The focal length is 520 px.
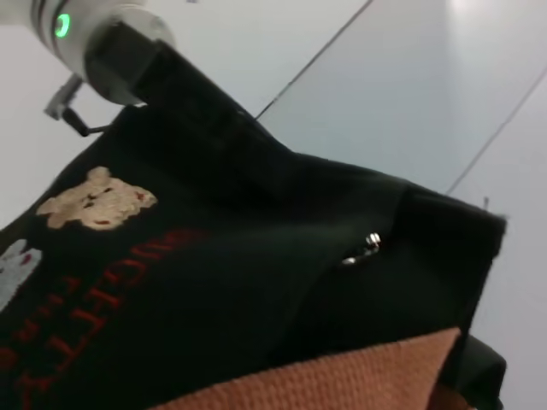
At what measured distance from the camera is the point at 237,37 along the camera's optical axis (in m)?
0.901

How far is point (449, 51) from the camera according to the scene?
86.8 cm

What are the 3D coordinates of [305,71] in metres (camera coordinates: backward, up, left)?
(-0.976, 0.254, -0.049)

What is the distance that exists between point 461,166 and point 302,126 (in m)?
0.289

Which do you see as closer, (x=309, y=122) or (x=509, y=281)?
(x=509, y=281)

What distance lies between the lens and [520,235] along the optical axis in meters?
0.632

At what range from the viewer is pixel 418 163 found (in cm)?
75.4

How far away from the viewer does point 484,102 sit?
78.0cm

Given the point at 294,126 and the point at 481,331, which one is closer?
the point at 481,331

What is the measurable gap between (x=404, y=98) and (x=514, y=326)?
41.1cm

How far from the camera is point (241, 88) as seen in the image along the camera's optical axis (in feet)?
3.079

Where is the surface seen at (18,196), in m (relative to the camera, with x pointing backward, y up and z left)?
(-0.799, 0.014, 0.399)

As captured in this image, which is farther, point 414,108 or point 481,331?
point 414,108

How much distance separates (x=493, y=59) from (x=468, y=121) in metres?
0.136

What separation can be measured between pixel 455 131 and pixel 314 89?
0.921ft

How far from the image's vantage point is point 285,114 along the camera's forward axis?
36.81 inches

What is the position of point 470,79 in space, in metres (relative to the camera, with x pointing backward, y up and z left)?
(-0.817, 0.198, -0.299)

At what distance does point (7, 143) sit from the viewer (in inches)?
29.85

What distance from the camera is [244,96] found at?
0.948m

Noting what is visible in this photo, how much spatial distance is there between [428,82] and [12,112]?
2.080ft

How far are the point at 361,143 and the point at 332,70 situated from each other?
0.649ft
